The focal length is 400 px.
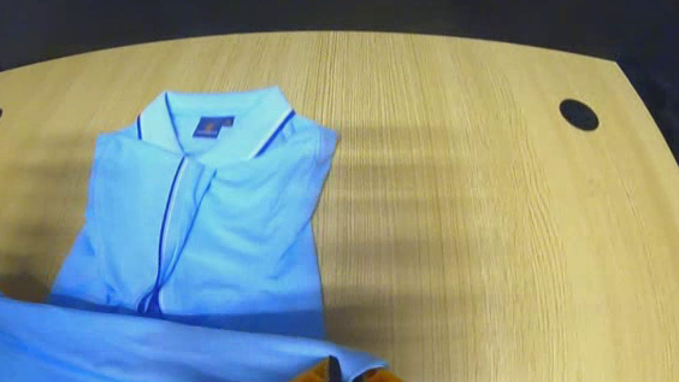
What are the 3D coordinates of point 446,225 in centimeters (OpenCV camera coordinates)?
(9.0, 3.3, 31.8)

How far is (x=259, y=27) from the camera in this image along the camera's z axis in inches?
18.63

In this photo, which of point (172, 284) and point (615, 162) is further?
point (615, 162)

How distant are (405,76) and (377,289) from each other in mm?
289

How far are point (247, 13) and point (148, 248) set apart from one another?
0.355 metres

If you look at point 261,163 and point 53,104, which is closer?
point 261,163

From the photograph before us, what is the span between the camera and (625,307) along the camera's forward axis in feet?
0.860

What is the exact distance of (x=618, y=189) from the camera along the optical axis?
0.338 meters

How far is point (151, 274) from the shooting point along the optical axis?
281 mm

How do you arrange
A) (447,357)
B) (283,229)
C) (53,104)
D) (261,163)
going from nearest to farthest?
(447,357) → (283,229) → (261,163) → (53,104)

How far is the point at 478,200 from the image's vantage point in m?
0.333

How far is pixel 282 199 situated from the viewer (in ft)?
1.067

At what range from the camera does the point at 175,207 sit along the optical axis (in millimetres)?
319

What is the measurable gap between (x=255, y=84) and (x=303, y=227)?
0.223 m

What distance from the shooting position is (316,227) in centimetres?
31.8

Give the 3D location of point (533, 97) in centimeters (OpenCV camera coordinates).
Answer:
(23.9, -13.2, 42.1)

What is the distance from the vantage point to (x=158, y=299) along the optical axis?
0.270 meters

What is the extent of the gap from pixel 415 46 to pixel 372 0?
9.1 cm

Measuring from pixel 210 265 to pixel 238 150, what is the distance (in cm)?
13.3

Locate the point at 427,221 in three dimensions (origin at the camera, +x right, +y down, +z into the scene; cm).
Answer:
(7.5, 2.9, 32.0)

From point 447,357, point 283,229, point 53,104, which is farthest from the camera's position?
point 53,104

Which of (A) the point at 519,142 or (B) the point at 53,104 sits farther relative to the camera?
(B) the point at 53,104

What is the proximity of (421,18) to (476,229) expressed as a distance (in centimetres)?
32.8
